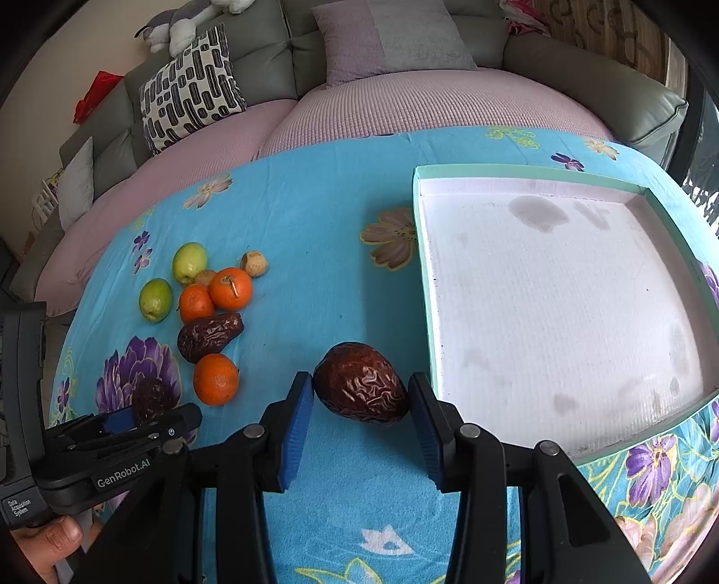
Operator: Which has the larger distance to the camera, the spot at pixel column 215, row 237 or the spot at pixel column 403, row 219?
Robot: the spot at pixel column 215, row 237
Operator: I'd like the distance from the camera to the spot at pixel column 241, row 197. (in centimeters)
Robot: 30.3 centimeters
Operator: please estimate depth for the spot at pixel column 389, row 280
(in centimeters)
Robot: 19.4 centimeters
Operator: I want to know how far the spot at pixel column 573, row 204 is from the spot at pixel column 509, row 395. (in centimeters)
Robot: 20.8 centimeters
Operator: If I'm looking through this camera, how far away is the spot at pixel column 509, row 395, in centimeters?
Robot: 13.4 centimeters
Operator: depth from camera for the spot at pixel column 551, row 296
(in centimeters)
Robot: 15.7 centimeters
